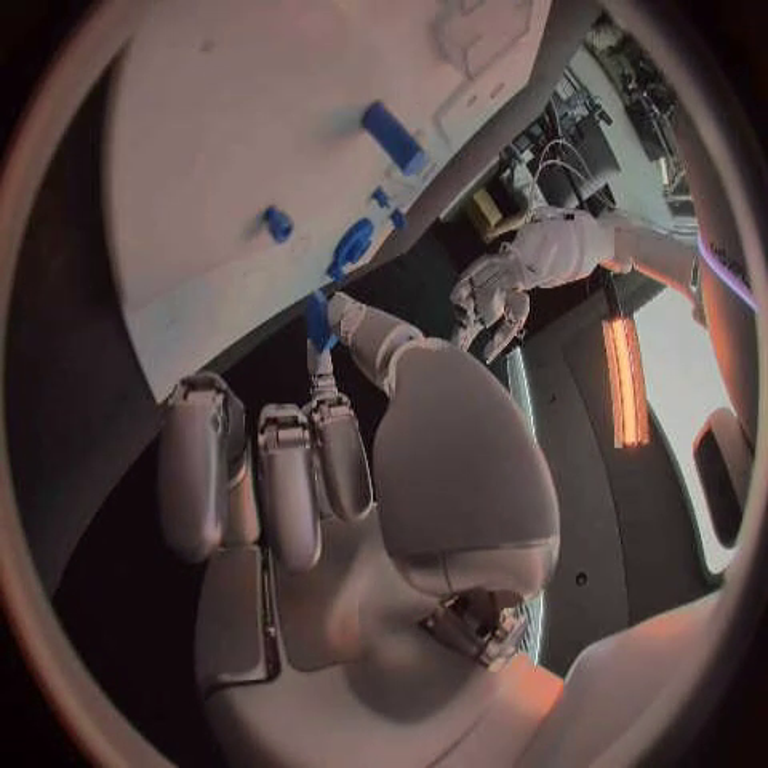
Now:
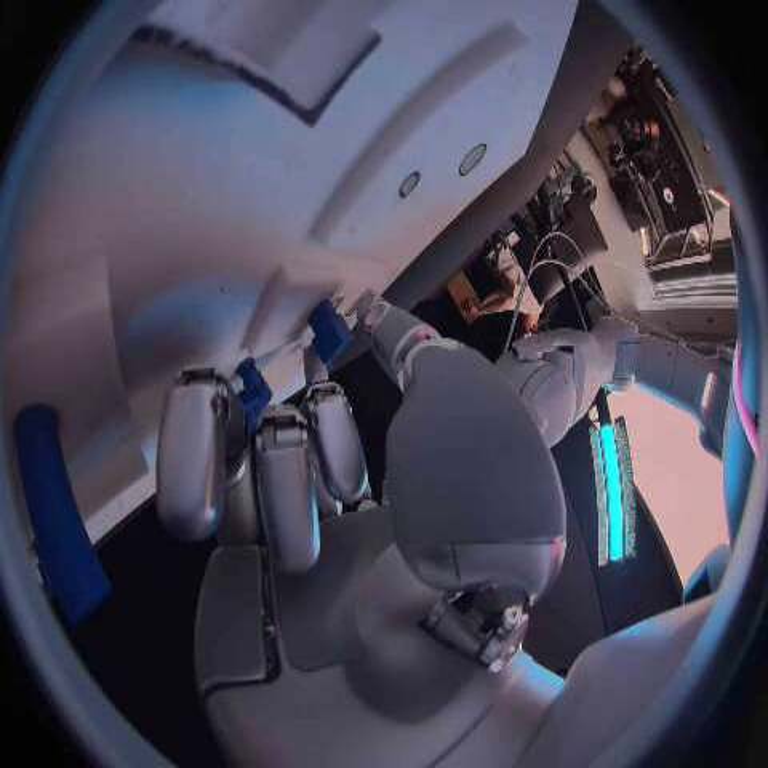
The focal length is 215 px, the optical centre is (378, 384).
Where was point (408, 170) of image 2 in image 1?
[470, 95]
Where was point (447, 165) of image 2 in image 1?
[484, 94]
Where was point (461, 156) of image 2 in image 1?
[490, 89]
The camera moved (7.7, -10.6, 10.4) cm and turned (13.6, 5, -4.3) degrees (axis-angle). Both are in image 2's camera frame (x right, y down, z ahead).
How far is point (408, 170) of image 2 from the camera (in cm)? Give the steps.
Match in image 1: (470, 95)
Lens distortion: too large to triangulate
Depth by eye ≈ 7.5 cm
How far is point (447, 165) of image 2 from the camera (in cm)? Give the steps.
Match in image 1: (484, 94)
Lens distortion: too large to triangulate
Depth by eye ≈ 8.6 cm
